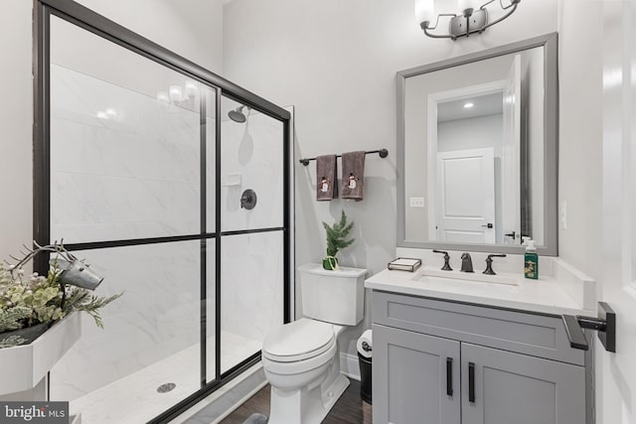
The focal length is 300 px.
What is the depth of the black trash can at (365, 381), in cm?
179.4
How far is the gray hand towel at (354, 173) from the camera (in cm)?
196.4
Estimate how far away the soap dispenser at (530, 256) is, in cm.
148.2
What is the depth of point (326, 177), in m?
2.076
